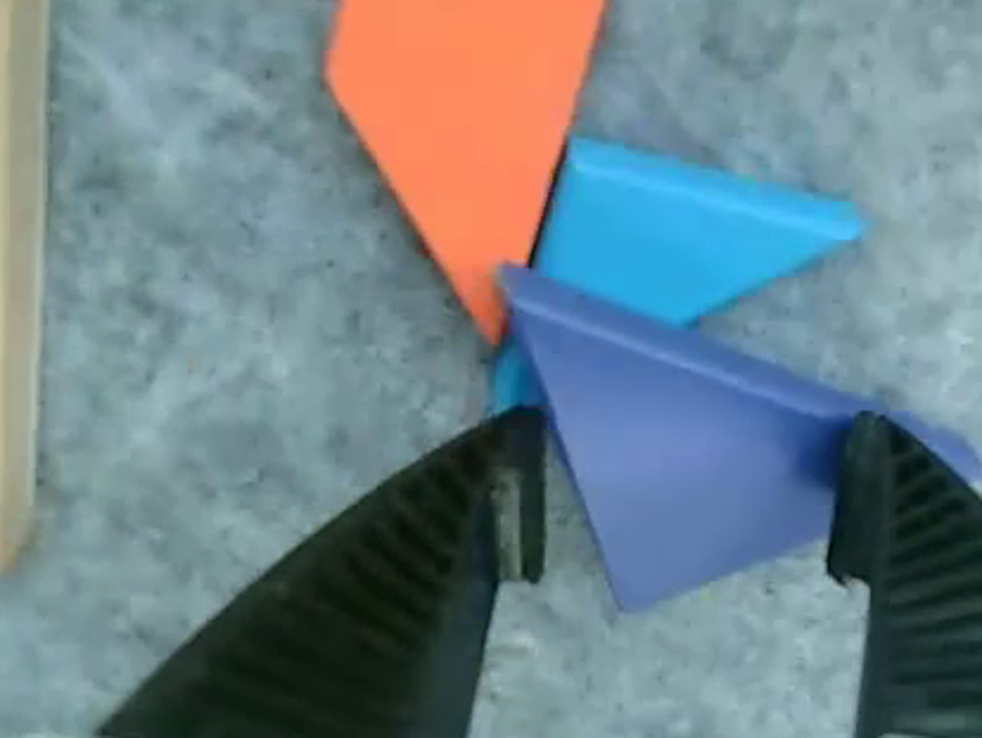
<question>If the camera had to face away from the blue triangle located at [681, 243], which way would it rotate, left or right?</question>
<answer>Left.</answer>
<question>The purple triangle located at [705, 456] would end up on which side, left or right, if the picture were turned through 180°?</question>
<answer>Left.</answer>
